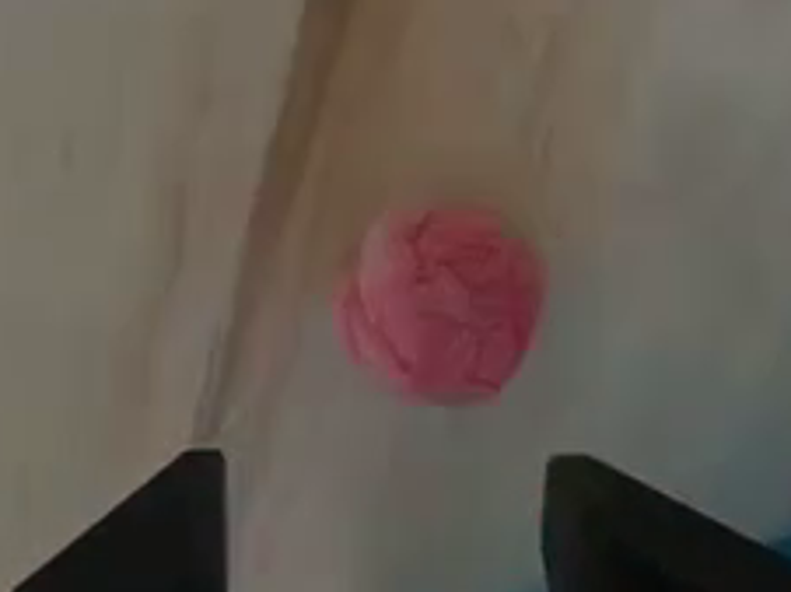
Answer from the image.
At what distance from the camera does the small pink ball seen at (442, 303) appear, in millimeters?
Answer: 158 mm
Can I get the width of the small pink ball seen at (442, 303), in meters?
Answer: 0.028 m
